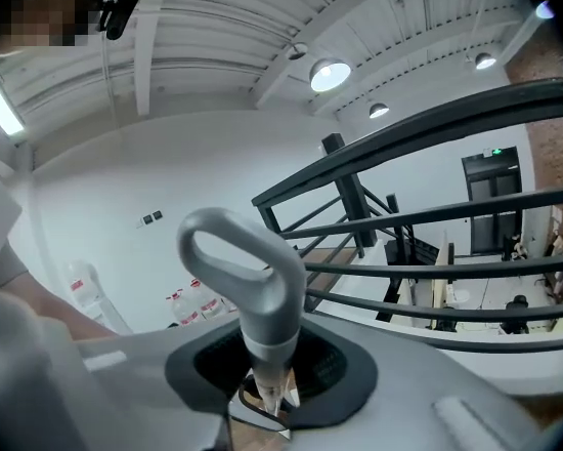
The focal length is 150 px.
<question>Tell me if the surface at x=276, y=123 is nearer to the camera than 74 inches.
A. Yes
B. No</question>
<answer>B</answer>
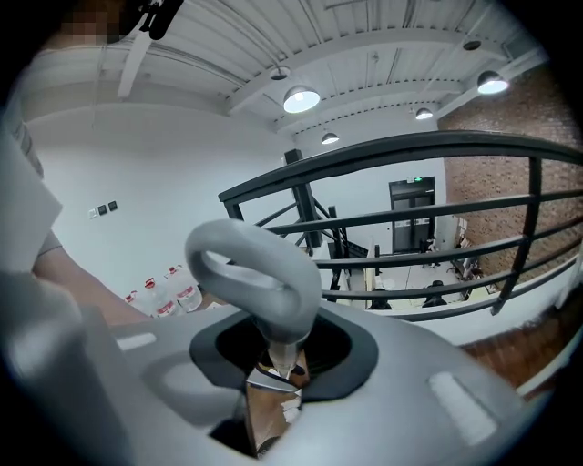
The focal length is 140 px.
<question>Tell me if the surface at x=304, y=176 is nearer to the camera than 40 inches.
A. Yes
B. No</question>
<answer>A</answer>
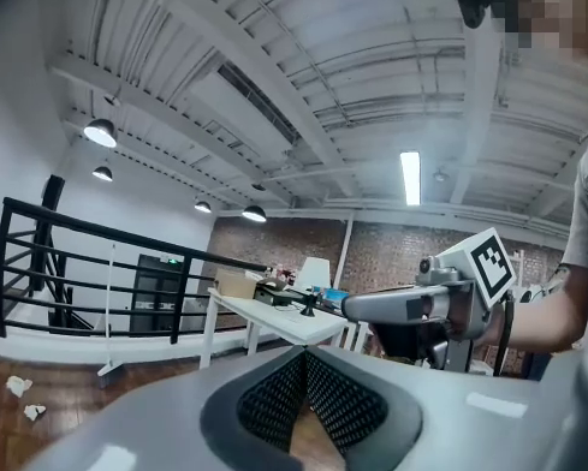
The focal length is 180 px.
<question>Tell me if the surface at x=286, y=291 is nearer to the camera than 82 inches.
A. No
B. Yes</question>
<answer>B</answer>
